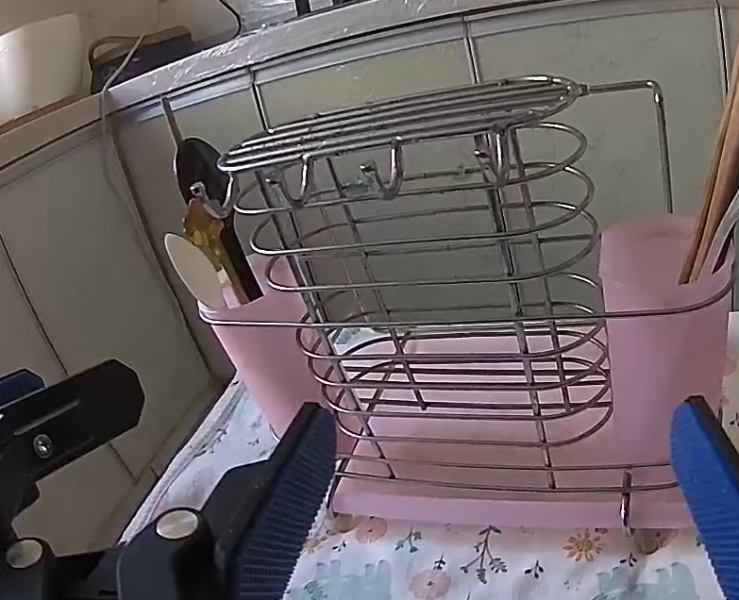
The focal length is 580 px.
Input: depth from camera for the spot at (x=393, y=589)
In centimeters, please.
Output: 30.4 cm
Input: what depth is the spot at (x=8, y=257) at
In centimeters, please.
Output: 88.1 cm
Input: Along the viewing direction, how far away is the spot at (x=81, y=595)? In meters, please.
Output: 0.078 m
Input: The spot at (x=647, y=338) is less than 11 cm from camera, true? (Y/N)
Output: N
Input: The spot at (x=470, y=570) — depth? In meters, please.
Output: 0.300 m
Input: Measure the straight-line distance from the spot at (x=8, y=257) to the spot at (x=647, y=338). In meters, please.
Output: 1.013 m
